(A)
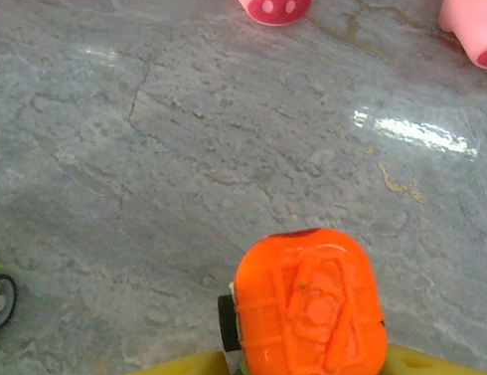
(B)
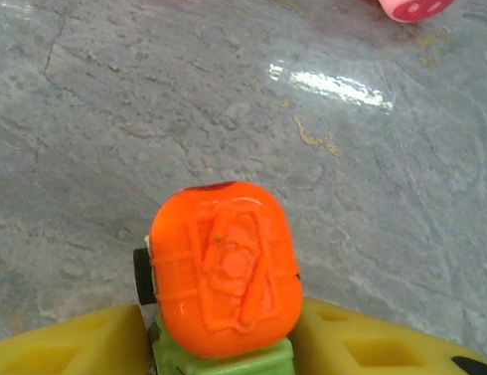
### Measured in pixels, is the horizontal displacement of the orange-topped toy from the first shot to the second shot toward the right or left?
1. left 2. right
1. left

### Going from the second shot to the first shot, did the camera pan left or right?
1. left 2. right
1. left

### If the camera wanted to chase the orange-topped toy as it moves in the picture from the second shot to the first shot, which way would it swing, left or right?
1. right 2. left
1. right

